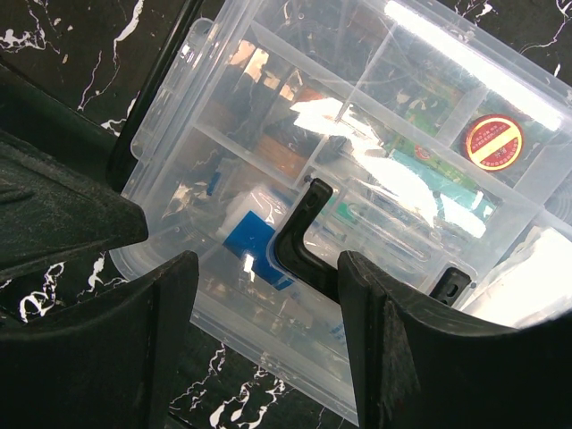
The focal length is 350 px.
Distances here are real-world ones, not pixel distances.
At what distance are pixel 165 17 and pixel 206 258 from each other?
0.211m

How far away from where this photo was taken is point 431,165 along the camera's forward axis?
0.266 m

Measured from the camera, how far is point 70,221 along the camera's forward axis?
0.355ft

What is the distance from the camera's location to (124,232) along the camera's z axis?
117 mm

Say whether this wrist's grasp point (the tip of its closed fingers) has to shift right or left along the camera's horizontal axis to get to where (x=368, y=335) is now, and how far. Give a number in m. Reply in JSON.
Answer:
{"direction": "right", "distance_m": 0.032}

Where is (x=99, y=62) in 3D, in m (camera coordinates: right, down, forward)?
(-0.150, -0.125, 0.279)

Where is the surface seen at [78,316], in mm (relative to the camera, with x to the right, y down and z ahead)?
(-45, 22, 76)

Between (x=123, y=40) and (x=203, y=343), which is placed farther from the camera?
(x=203, y=343)

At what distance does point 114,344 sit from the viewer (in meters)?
0.073

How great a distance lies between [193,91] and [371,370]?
4.95 inches

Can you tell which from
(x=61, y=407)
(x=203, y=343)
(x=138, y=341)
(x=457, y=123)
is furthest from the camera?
(x=203, y=343)

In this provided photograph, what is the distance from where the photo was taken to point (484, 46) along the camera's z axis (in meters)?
0.249

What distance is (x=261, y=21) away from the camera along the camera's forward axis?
10.30 inches

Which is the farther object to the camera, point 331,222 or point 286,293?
point 331,222

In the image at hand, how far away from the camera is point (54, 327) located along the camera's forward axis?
0.216 ft

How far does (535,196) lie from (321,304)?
210 millimetres

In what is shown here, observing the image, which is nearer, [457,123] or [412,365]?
[412,365]

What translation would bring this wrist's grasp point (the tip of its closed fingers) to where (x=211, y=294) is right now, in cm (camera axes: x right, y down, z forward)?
(-2.7, 1.9, 1.3)

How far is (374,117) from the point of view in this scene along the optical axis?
26.4 centimetres

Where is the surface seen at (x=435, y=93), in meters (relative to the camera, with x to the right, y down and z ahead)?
(0.110, -0.092, 0.257)

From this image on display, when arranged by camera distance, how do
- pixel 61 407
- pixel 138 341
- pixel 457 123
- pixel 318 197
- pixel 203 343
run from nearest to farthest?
pixel 61 407 → pixel 138 341 → pixel 318 197 → pixel 457 123 → pixel 203 343

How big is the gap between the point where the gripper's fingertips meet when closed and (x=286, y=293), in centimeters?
2.1

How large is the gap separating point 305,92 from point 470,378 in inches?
9.53

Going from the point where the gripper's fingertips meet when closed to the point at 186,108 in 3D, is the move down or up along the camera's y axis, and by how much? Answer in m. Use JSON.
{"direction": "up", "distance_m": 0.063}

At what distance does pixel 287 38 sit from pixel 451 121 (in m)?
0.137

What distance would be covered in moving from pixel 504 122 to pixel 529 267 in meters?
0.112

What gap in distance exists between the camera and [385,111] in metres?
0.263
